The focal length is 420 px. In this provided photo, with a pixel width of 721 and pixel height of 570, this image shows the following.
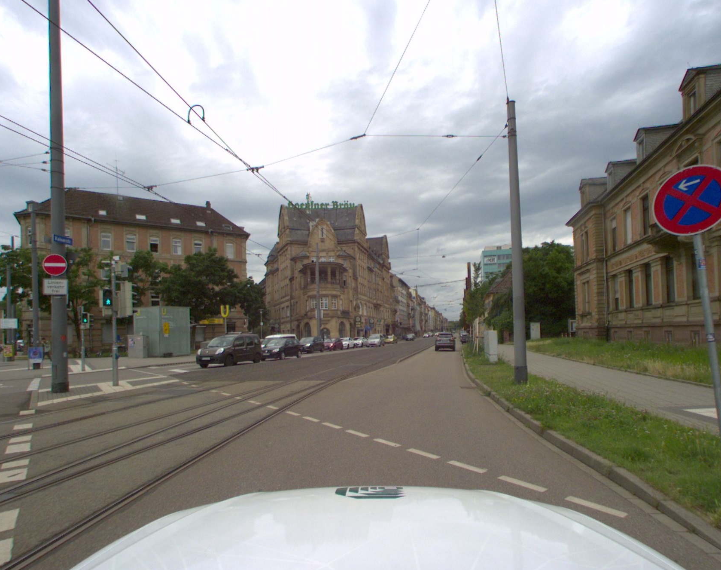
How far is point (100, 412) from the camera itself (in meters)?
8.60

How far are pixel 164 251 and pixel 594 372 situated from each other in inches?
2027

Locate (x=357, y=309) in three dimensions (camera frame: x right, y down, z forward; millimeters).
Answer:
(-808, 4584, 76362)

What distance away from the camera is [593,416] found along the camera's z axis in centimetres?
618

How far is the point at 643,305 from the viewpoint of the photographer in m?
25.9

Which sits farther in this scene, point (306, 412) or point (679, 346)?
point (679, 346)

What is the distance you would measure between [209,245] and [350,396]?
51.0 m

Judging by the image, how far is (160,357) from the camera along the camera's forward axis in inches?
1312

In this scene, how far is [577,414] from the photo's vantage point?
248 inches

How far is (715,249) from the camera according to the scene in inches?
740

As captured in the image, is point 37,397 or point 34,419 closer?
point 34,419

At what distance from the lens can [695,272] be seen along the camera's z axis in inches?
823

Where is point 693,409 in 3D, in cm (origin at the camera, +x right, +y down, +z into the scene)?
(560, 209, 683)

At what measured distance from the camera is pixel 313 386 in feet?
39.3

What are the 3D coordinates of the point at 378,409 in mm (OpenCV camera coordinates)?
(350, 2493, 8253)

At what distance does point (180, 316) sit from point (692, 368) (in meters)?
34.8

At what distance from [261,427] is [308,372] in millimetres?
9977

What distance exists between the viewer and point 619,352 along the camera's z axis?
18.6 m

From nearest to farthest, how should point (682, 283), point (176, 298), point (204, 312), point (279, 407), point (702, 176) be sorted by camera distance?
point (702, 176) → point (279, 407) → point (682, 283) → point (176, 298) → point (204, 312)

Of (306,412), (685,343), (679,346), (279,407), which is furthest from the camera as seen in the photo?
(685,343)

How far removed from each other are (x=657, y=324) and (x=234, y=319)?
47.4m

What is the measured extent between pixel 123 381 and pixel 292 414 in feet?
32.7

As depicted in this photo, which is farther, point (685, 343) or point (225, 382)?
point (685, 343)
